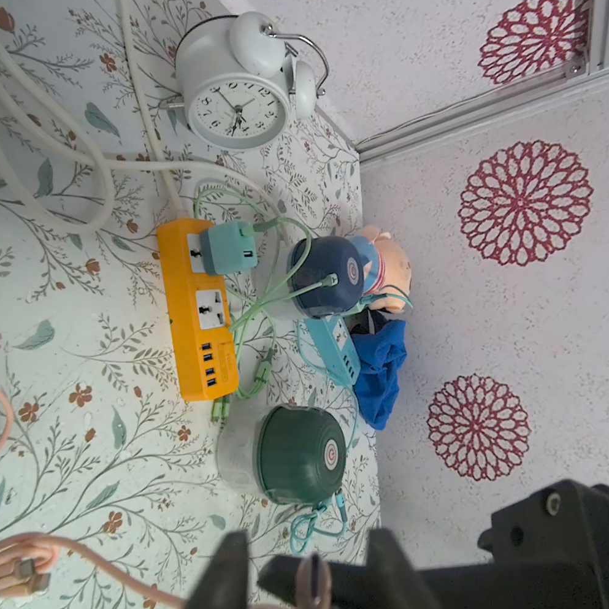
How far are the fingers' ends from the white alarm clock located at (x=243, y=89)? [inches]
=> 14.2 inches.
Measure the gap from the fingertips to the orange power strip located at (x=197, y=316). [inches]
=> 11.6 inches.
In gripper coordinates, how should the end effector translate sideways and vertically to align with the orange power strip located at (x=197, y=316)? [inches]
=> Left by 4.2 inches, down by 3.0 inches.
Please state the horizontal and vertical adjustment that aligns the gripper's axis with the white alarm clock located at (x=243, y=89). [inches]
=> Left by 2.5 inches, up by 3.6 inches.
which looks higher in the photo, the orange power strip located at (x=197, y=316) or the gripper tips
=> The orange power strip located at (x=197, y=316).
